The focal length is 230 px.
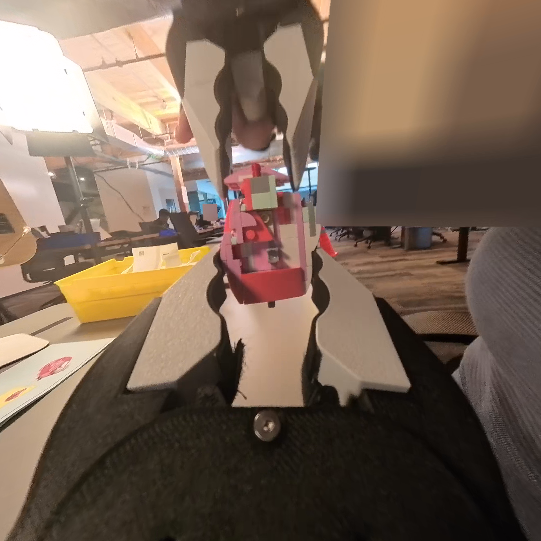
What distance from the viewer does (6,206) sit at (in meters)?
0.442

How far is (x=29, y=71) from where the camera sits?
59.0cm

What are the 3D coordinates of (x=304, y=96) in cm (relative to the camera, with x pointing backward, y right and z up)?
(-12.6, 1.9, 9.7)

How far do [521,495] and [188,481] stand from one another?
0.223 meters

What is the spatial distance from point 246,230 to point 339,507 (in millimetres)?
104

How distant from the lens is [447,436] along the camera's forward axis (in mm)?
52

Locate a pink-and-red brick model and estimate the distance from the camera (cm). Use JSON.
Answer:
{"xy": [263, 252], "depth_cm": 12.4}

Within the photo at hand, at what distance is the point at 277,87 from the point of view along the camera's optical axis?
137 mm

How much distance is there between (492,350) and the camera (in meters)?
0.167

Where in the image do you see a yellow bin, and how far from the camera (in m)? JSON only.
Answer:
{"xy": [117, 288], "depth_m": 0.474}

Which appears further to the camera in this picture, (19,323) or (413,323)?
(19,323)

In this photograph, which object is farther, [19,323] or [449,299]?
[449,299]

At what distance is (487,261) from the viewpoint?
0.555ft

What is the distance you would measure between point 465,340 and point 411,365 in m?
0.467

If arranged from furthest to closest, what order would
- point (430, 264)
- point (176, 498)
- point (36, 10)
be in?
point (430, 264) > point (36, 10) > point (176, 498)

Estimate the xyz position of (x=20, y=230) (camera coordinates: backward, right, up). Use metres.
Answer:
(-0.448, -0.493, 0.078)

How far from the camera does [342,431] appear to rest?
0.049m

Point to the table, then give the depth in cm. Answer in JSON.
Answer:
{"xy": [35, 328], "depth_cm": 50.7}

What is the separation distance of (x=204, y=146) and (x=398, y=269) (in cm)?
315.6

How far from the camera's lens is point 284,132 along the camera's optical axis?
12.8 centimetres
